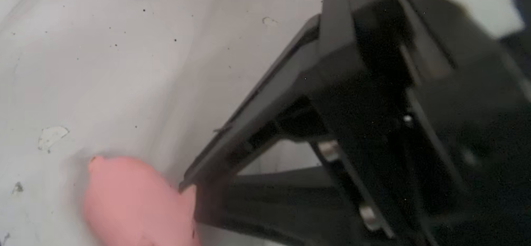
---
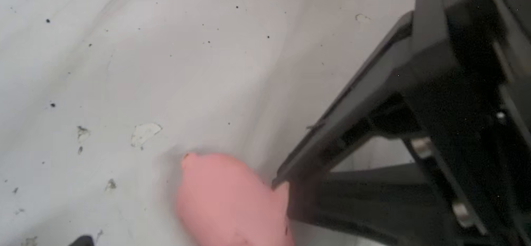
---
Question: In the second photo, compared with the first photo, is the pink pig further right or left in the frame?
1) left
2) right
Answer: 2

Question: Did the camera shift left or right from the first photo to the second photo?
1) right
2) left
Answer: 2

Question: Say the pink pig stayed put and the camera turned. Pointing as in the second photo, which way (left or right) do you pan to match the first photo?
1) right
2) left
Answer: 1

